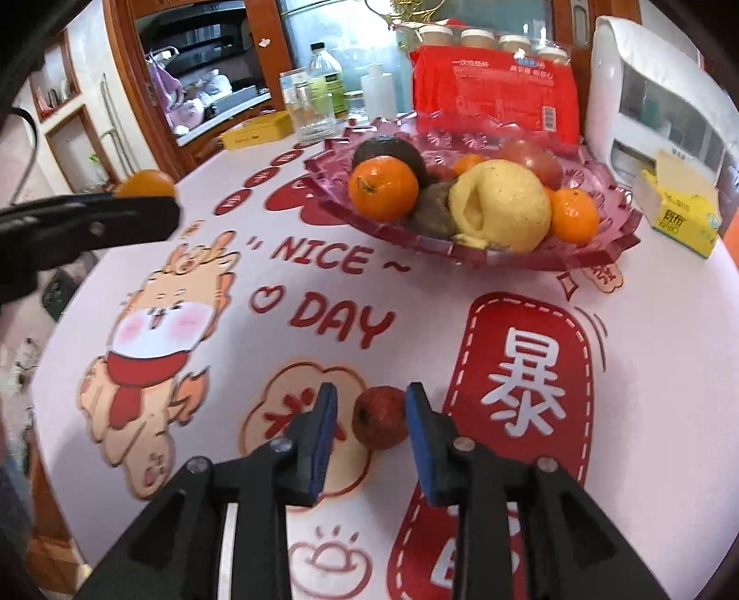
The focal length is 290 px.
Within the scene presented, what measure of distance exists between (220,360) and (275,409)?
0.207ft

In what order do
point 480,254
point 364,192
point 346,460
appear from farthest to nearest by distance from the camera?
point 364,192
point 346,460
point 480,254

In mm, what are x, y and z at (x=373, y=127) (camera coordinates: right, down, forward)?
(3, -201, 249)

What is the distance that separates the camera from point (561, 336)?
15.8 centimetres

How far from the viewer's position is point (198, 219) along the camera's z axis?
32.5cm

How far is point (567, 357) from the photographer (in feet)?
0.488

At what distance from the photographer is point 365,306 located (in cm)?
19.4

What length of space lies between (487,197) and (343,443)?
6.28 inches

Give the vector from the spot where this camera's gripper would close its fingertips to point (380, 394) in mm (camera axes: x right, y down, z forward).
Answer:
(3, -2, -4)

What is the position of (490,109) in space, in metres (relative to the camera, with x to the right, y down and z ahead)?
(0.176, -0.308, 0.304)

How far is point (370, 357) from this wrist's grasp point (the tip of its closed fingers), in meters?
0.043

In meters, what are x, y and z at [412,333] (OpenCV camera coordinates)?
(0.026, 0.010, 0.177)

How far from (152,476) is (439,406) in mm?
206

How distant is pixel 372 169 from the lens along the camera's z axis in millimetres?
156

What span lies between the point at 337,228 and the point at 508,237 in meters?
0.158

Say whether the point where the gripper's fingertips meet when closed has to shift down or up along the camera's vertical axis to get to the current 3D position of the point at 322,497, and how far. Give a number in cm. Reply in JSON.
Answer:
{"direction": "down", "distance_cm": 5.7}

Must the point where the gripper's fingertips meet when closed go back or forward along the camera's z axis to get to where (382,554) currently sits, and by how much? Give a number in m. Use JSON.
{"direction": "back", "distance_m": 0.026}

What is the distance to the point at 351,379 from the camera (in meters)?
0.164

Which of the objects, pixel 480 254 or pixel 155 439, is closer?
pixel 480 254

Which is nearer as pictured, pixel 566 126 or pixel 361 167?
pixel 361 167

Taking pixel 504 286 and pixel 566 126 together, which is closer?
pixel 504 286

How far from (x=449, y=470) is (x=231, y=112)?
176.6 cm

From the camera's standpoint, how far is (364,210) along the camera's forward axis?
16.6 centimetres

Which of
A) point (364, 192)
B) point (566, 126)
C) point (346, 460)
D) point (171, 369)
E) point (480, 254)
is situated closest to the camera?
point (480, 254)

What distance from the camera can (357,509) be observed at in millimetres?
120

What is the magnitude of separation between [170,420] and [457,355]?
0.674 feet

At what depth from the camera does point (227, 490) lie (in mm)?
58
